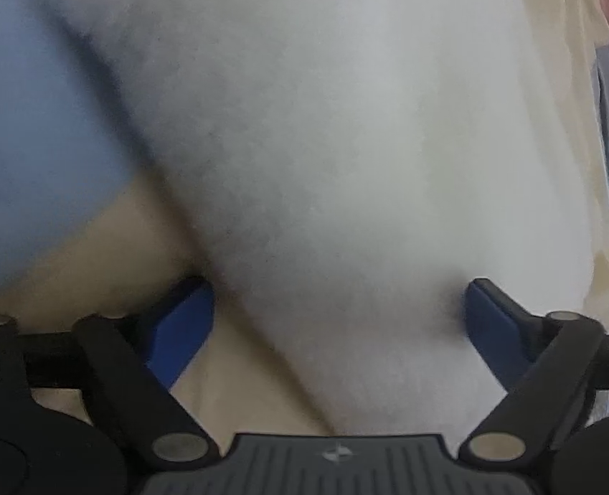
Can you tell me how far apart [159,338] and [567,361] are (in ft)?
0.261

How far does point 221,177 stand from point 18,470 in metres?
0.092

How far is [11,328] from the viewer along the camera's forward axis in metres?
0.095

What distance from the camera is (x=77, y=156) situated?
11.7 cm

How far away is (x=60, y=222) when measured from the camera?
0.380ft

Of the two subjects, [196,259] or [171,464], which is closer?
[171,464]

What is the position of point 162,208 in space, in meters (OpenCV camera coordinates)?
(-0.037, -0.010, 0.137)

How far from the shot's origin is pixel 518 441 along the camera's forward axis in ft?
0.216

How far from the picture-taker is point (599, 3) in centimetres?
66.1

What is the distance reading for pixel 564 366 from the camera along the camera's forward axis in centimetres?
8.4

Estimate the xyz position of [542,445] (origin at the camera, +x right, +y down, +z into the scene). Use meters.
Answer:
(0.031, 0.028, 0.065)

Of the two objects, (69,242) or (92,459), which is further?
(69,242)

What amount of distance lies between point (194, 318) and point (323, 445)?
2.82 inches

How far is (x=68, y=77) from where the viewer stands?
4.40 inches

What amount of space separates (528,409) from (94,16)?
120 mm

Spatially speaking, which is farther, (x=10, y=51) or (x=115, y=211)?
(x=115, y=211)

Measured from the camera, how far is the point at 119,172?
126 millimetres

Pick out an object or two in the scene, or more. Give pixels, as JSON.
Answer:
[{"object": "fluffy white garment", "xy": [342, 114]}]
